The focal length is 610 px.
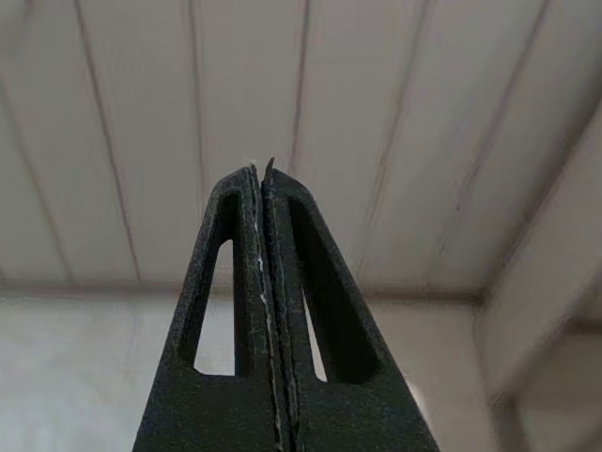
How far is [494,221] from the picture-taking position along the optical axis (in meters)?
0.950

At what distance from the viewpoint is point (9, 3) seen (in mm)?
596

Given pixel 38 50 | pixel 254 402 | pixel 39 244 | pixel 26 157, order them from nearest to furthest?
1. pixel 254 402
2. pixel 38 50
3. pixel 26 157
4. pixel 39 244

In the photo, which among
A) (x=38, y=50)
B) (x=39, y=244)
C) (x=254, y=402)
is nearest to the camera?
(x=254, y=402)

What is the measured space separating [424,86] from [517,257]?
0.333 m

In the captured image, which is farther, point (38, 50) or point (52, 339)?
point (52, 339)

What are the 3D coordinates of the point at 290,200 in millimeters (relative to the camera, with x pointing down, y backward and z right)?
(-5, -117, -2)

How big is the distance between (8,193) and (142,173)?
0.210 metres

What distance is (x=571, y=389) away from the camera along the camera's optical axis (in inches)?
40.96

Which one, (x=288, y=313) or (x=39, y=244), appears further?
(x=39, y=244)

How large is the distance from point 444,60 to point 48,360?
30.24 inches

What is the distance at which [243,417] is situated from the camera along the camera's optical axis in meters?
0.077

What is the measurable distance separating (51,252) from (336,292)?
0.960m

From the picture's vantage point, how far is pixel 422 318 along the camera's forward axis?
3.620ft

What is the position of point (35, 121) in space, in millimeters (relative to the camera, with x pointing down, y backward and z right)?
(-135, -744, -345)

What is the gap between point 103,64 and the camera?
26.89 inches

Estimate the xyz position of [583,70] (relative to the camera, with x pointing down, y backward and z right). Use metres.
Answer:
(-0.176, -0.737, 0.314)

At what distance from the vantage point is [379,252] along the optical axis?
3.272 ft

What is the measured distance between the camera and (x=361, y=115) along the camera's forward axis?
771 mm

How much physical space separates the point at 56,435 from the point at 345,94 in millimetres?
674

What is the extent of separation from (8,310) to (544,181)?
892 mm

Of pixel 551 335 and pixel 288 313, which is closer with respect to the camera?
pixel 288 313

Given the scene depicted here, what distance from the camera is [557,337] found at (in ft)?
2.761
